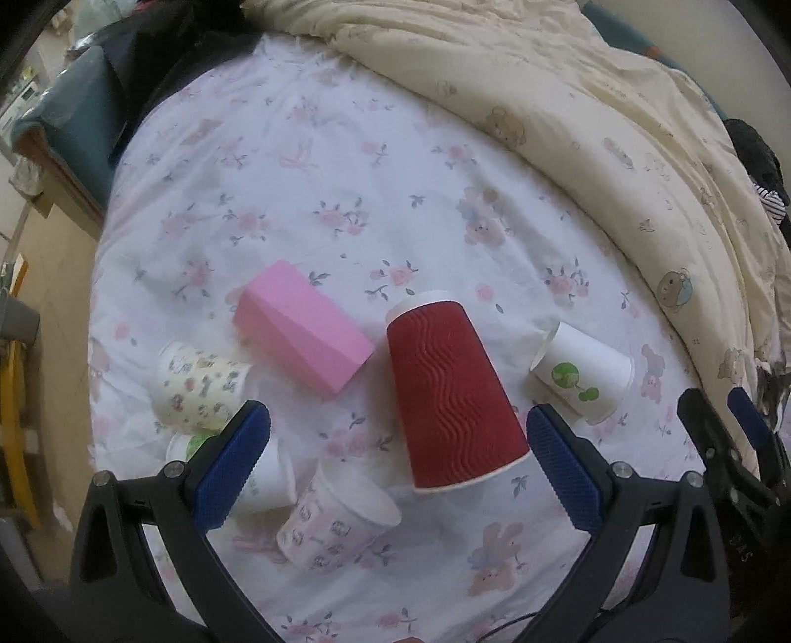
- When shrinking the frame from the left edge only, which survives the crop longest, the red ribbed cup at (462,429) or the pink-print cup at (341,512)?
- The red ribbed cup.
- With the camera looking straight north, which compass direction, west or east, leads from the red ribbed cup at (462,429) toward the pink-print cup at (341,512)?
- West.
